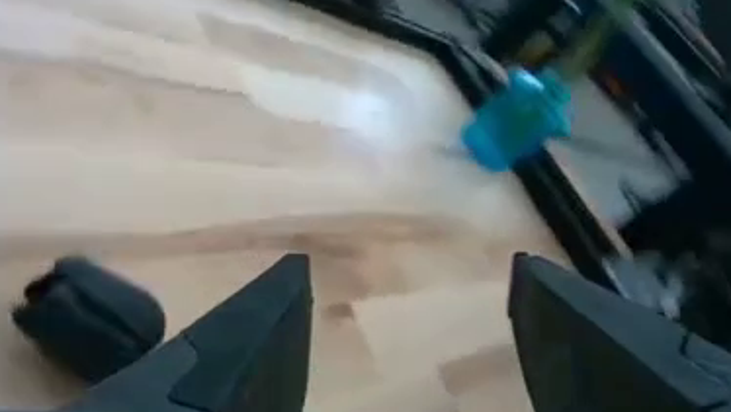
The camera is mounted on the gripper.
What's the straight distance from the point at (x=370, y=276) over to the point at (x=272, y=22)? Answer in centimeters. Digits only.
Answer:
22.0
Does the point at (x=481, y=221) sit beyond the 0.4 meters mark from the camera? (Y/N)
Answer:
Y
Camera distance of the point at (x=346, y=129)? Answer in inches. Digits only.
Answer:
17.9
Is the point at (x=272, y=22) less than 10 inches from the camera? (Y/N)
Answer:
N
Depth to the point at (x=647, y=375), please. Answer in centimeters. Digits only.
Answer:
6.7
